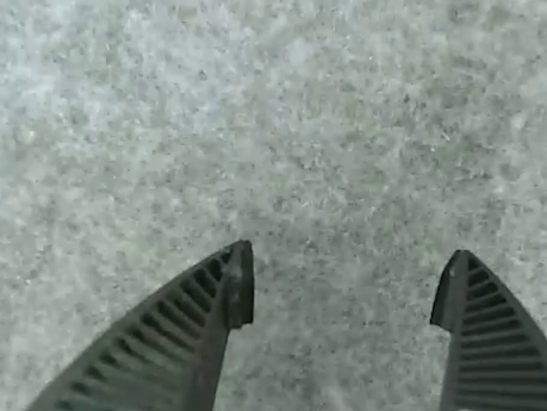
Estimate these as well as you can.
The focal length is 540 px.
The spot at (149, 2) appears at a camera distance of 5.2 in.
The spot at (72, 235) and the spot at (268, 112) sit about 2.2 in from each other.
The straight-line distance between the spot at (373, 49) and the spot at (478, 104) is 1.3 in.
